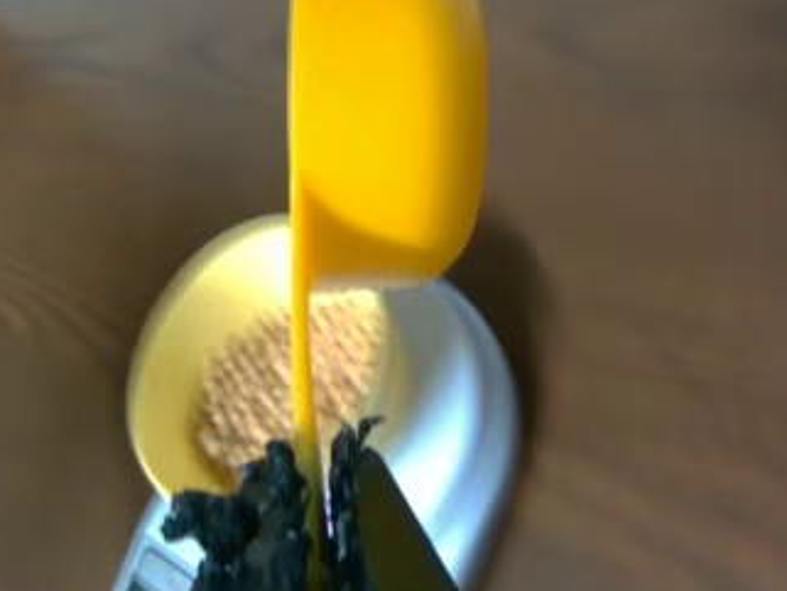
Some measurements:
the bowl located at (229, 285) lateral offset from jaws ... Left: 0.030 m
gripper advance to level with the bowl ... 0.237 m
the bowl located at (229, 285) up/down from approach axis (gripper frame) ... Down: 0.095 m
